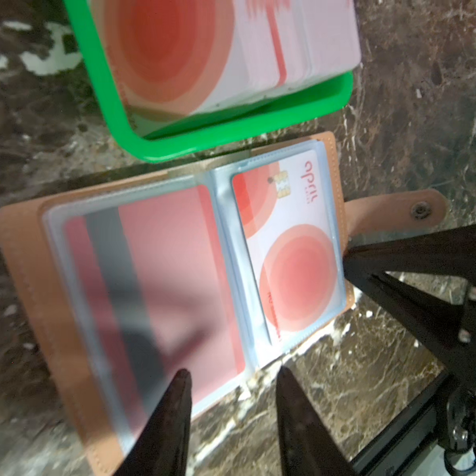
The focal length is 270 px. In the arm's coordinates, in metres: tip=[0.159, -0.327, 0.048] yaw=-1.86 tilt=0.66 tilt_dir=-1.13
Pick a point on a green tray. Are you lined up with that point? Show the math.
Green tray: at (229, 136)
Going straight down, the gripper lands at: (203, 353)
Offset right in the picture ≈ -0.004 m
Offset up in the picture ≈ 0.079 m
Picture right, in the arm's axes = (cos(yaw), sin(yaw)) = (cos(-1.86), sin(-1.86)) = (-0.285, -0.958)
Picture up, in the arm's axes = (-sin(yaw), cos(yaw)) = (0.958, -0.285)
Move = offset right * picture right + offset up * picture up = -0.004 * (-0.285, -0.958) + 0.079 * (0.958, -0.285) = (0.077, -0.019) m
Target = tip + move = (0.159, -0.327) + (0.077, -0.019) = (0.236, -0.346) m
Length of the move = sqrt(0.077^2 + (-0.019)^2) = 0.079 m
Lined up (within 0.02 m)? 0.079 >= 0.02, so no
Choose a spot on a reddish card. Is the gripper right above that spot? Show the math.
Reddish card: at (171, 279)
Going straight down, the gripper lands at: (203, 353)
Offset right in the picture ≈ -0.014 m
Offset up in the picture ≈ 0.032 m
Picture right, in the arm's axes = (cos(yaw), sin(yaw)) = (cos(-1.86), sin(-1.86)) = (-0.285, -0.958)
Picture up, in the arm's axes = (-sin(yaw), cos(yaw)) = (0.958, -0.285)
Move = offset right * picture right + offset up * picture up = -0.014 * (-0.285, -0.958) + 0.032 * (0.958, -0.285) = (0.035, 0.004) m
Target = tip + move = (0.159, -0.327) + (0.035, 0.004) = (0.194, -0.323) m
Length of the move = sqrt(0.035^2 + 0.004^2) = 0.035 m
Lined up (within 0.02 m)? 0.035 >= 0.02, so no
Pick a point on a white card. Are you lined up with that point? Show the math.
White card: at (294, 263)
Going straight down, the gripper lands at: (203, 353)
Offset right in the picture ≈ 0.050 m
Offset up in the picture ≈ 0.034 m
Picture right, in the arm's axes = (cos(yaw), sin(yaw)) = (cos(-1.86), sin(-1.86)) = (-0.285, -0.958)
Picture up, in the arm's axes = (-sin(yaw), cos(yaw)) = (0.958, -0.285)
Move = offset right * picture right + offset up * picture up = 0.050 * (-0.285, -0.958) + 0.034 * (0.958, -0.285) = (0.018, -0.058) m
Target = tip + move = (0.159, -0.327) + (0.018, -0.058) = (0.177, -0.385) m
Length of the move = sqrt(0.018^2 + (-0.058)^2) = 0.061 m
Lined up (within 0.02 m)? 0.061 >= 0.02, so no
